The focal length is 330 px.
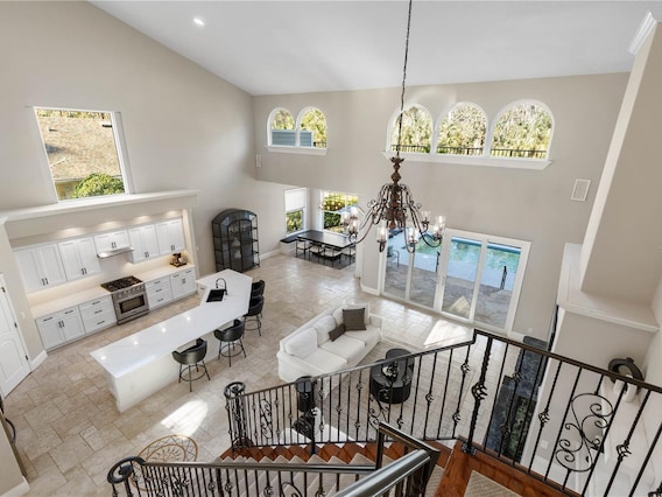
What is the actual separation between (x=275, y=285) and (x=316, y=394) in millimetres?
4878

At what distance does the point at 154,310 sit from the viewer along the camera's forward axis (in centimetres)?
821

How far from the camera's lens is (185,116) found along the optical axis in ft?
28.2

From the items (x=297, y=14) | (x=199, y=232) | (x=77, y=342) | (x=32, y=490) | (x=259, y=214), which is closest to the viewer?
(x=32, y=490)

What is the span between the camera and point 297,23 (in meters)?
5.67

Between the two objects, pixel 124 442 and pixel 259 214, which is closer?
pixel 124 442

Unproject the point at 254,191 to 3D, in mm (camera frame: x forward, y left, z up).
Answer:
(11067, 2549, 1889)

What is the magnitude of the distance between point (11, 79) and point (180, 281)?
16.8ft

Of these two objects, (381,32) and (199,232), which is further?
(199,232)

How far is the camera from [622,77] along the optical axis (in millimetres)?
5263

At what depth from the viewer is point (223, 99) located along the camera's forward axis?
30.8 ft

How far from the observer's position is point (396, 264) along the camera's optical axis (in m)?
9.22

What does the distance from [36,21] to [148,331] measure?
6004mm

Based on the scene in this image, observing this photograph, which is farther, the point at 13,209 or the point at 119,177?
the point at 119,177

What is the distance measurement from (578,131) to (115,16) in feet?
30.6

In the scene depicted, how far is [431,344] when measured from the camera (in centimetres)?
717

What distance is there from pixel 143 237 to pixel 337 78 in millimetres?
6003

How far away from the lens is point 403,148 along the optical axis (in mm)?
7846

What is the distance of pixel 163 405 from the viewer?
18.2 ft

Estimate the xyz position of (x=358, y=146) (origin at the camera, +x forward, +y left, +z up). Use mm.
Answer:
(8460, -695, 2596)

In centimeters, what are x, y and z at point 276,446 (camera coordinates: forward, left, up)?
(420, 69, -250)

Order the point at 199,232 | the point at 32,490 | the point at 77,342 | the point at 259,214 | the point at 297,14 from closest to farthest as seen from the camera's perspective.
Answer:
the point at 32,490
the point at 297,14
the point at 77,342
the point at 199,232
the point at 259,214

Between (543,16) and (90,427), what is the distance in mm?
8627
